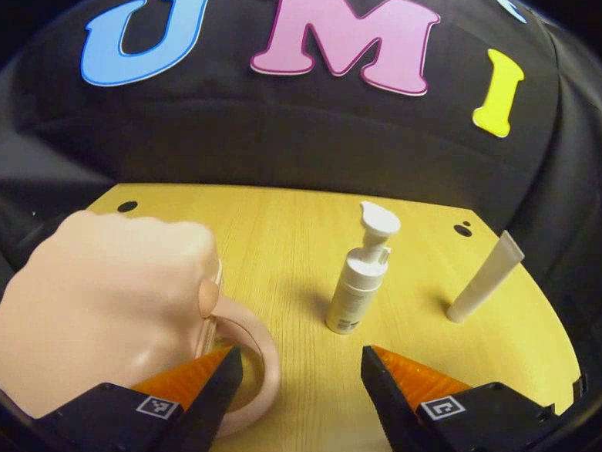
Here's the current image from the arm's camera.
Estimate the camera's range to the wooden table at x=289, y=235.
I'd say 47.0 cm.
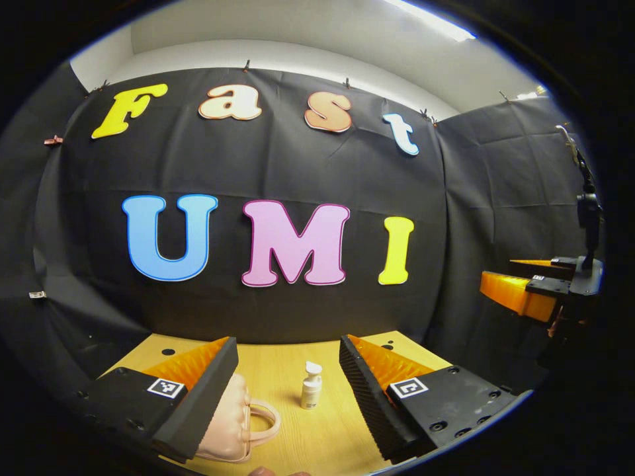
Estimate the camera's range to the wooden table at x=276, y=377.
I'd say 53.3 cm.
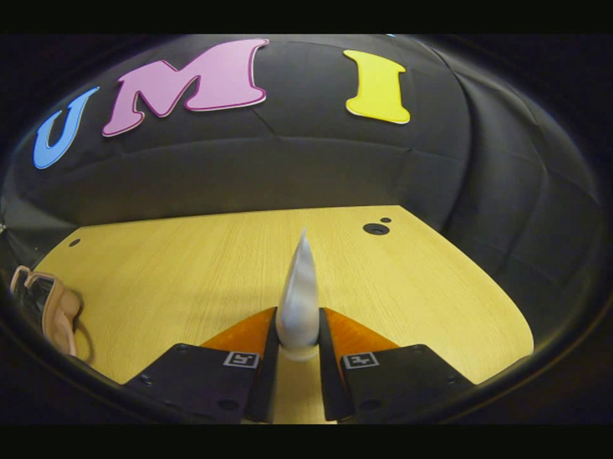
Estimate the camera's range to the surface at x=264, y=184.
I'd say 45.9 cm.
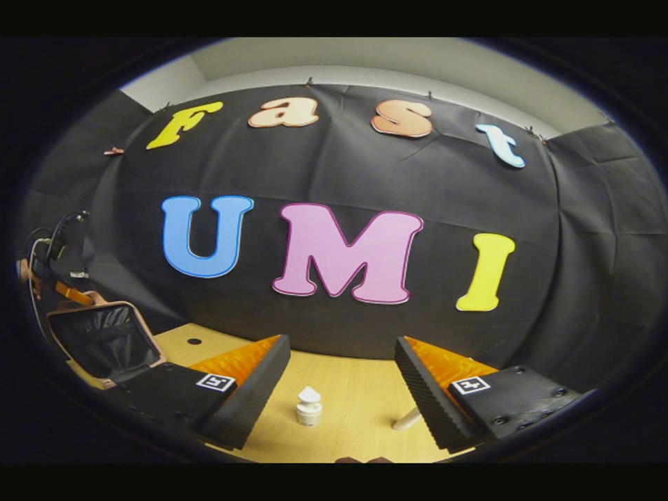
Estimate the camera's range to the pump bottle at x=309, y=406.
I'd say 26.6 cm.
